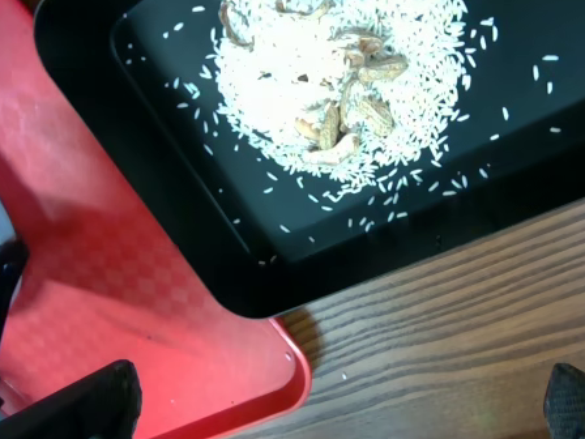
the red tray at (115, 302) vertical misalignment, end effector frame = 10.8 centimeters down
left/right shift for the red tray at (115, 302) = 16.8 centimeters to the left
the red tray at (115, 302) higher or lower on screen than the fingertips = higher
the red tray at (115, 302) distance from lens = 31.1 centimeters
